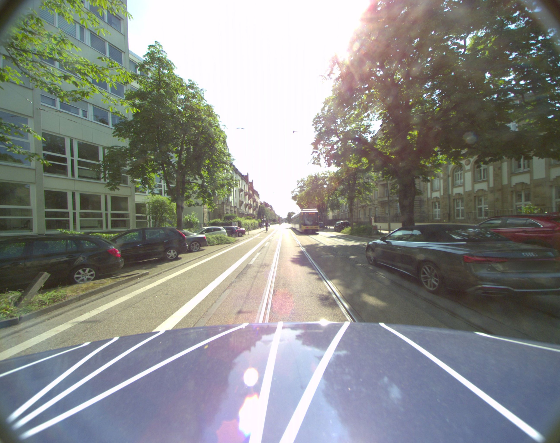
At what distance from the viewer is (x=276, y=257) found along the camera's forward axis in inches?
375

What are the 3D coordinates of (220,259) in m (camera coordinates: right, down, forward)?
(-3.03, 1.79, 9.89)

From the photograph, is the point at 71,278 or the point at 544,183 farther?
the point at 544,183

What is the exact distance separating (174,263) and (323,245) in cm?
946

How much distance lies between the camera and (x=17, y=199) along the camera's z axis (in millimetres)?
12541

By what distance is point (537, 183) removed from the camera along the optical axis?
1467cm

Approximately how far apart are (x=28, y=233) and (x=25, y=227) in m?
0.60

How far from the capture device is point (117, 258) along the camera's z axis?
636 centimetres

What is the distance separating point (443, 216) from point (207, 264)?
89.4 ft

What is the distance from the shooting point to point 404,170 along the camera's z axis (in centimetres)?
1233

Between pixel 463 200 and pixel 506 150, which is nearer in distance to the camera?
pixel 506 150

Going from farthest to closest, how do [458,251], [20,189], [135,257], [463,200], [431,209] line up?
1. [431,209]
2. [463,200]
3. [20,189]
4. [135,257]
5. [458,251]

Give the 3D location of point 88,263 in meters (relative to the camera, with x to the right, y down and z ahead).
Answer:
(-5.56, 1.14, 5.67)

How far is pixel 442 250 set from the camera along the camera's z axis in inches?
152

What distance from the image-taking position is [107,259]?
5967mm

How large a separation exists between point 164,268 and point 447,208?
93.1 feet

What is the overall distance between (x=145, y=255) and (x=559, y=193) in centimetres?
3075

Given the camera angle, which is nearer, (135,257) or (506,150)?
(135,257)

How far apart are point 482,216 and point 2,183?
35060mm

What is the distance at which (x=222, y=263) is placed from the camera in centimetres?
886

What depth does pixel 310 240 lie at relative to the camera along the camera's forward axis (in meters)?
17.0

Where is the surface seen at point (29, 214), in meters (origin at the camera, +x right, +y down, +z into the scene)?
(-15.17, -0.57, 11.84)

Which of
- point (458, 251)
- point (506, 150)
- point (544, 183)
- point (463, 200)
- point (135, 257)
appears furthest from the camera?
point (463, 200)
